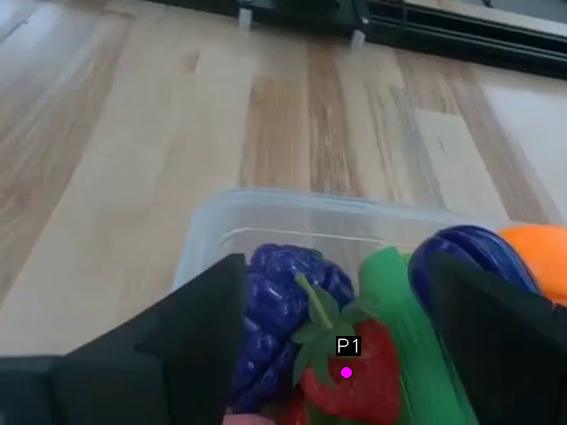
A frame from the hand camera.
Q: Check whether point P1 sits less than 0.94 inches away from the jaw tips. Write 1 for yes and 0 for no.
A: 0
